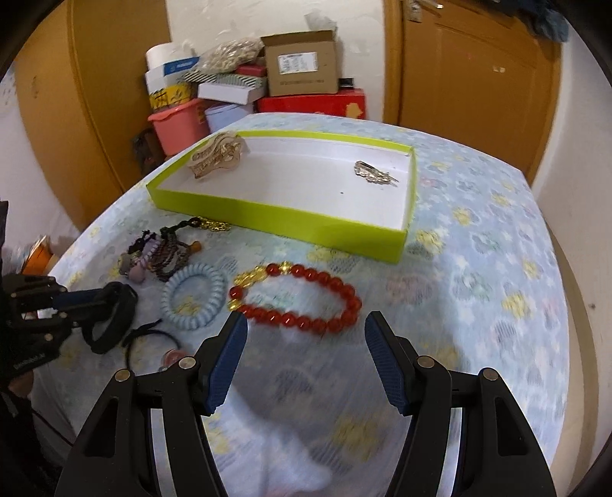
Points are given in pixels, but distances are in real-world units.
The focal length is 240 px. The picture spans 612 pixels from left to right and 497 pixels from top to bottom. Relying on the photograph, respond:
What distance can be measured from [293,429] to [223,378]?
0.055m

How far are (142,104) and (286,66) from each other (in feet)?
1.931

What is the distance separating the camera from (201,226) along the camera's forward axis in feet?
0.677

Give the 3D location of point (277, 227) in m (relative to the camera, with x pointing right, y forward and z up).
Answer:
(-0.021, 0.183, 0.023)

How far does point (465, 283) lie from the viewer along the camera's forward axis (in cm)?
14.5

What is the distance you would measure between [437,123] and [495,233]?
0.872m

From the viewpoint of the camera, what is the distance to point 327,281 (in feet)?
0.511

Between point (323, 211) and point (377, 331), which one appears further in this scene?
point (323, 211)

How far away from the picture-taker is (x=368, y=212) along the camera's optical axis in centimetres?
20.0

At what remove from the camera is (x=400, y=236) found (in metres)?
0.141

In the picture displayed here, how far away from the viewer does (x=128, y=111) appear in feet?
1.881

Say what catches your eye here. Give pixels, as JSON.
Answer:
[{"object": "band", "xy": [127, 306]}, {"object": "red bead bracelet", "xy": [344, 292]}]

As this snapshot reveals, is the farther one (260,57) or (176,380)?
(260,57)

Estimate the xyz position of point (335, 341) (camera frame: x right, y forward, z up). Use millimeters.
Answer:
(18, 131, -50)

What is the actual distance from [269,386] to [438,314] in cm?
11.4

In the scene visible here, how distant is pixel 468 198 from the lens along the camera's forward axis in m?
0.211

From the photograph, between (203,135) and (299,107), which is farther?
(203,135)

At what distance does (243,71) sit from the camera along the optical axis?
0.602 m
